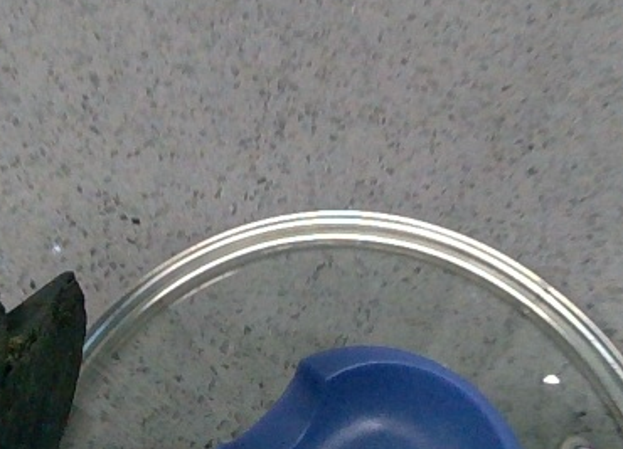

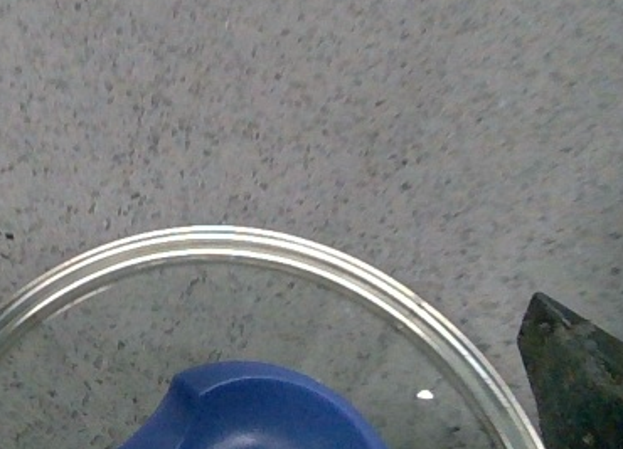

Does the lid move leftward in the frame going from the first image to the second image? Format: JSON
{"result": "yes"}
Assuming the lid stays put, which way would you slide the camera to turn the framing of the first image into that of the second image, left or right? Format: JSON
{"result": "right"}
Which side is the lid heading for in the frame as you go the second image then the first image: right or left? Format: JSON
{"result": "right"}
